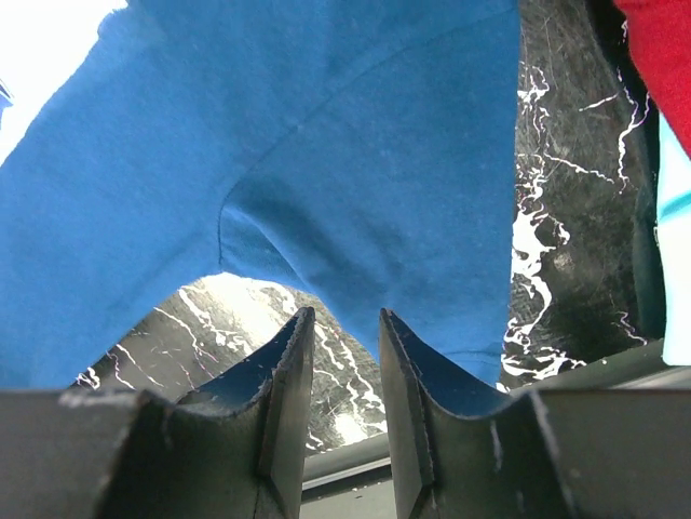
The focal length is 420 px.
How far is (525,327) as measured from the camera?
24.3 centimetres

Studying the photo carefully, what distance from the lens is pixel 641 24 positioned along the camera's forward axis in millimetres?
137

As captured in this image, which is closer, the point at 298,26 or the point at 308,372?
the point at 308,372

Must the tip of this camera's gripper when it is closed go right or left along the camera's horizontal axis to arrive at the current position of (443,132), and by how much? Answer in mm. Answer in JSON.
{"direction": "right", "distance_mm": 46}

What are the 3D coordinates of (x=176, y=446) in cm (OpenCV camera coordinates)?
(-1.7, 1.8, 4.2)

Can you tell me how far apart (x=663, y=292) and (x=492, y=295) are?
0.09 meters

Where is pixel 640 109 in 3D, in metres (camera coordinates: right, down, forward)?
(0.129, -0.068, 0.185)

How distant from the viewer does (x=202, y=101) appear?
0.21 metres

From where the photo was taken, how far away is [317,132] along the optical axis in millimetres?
209

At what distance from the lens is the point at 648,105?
0.18 meters

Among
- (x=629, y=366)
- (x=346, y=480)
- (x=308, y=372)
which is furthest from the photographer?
(x=346, y=480)

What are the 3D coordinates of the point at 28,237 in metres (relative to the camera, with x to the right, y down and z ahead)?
(-0.202, -0.017, 0.262)

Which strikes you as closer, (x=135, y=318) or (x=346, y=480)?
(x=135, y=318)

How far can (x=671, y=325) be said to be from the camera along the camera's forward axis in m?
0.21

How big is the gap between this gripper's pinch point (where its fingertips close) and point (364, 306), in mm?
89

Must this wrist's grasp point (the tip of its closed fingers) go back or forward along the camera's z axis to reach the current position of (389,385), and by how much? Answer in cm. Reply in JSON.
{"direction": "back", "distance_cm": 3.6}

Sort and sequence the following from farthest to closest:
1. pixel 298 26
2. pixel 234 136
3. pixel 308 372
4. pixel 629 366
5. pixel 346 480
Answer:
pixel 346 480
pixel 629 366
pixel 234 136
pixel 298 26
pixel 308 372

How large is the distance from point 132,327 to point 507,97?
269mm

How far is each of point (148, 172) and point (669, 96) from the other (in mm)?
237

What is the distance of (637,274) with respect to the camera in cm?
21.9

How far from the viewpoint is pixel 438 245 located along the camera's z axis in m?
0.22

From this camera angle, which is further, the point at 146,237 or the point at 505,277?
the point at 146,237

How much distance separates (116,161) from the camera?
22.9 centimetres

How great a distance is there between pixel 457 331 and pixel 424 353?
0.14m

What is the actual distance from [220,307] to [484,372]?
16.8cm

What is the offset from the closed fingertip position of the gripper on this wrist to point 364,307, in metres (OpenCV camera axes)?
(0.010, 0.005, 0.089)
